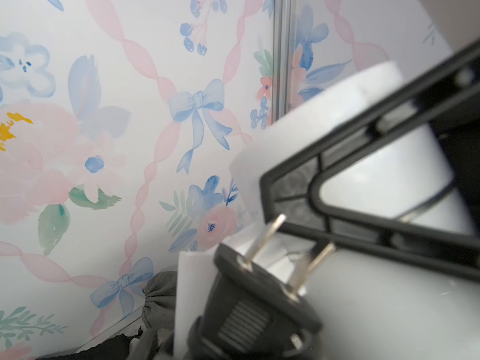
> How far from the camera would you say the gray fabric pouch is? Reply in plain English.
Around 17 inches.
